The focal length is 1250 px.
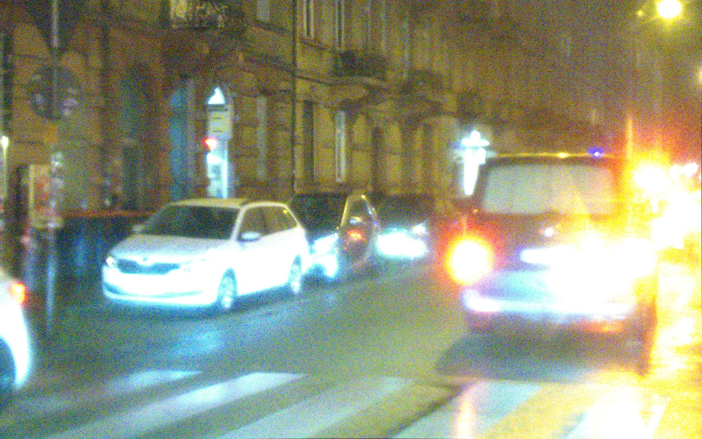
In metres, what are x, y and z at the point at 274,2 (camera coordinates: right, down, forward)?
(-1.78, -5.08, 30.10)

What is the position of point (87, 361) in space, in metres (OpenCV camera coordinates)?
(-2.40, 1.33, 11.49)

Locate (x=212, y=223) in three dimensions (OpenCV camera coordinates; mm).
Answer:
(-1784, 107, 16410)

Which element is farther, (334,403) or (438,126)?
(438,126)

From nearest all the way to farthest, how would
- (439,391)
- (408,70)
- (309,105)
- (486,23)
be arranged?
1. (439,391)
2. (309,105)
3. (408,70)
4. (486,23)

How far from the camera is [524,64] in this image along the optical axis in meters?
56.8

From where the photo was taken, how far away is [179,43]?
2432cm

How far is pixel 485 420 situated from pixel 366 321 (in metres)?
6.35

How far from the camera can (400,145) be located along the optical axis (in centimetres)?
3908

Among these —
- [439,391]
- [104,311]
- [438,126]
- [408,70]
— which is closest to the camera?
[439,391]

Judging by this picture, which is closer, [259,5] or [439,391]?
[439,391]

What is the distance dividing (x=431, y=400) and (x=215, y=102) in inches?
696

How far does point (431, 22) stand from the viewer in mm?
42433

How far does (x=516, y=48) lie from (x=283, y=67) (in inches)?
1041

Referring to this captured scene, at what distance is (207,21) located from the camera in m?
25.6

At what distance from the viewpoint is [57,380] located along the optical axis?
32.6 ft

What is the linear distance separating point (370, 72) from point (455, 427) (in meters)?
26.3

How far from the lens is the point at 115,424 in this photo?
8.02m

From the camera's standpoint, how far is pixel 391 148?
128ft

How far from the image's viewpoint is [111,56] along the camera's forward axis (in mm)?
22259

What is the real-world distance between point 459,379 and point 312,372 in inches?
48.0

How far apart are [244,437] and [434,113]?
114 feet
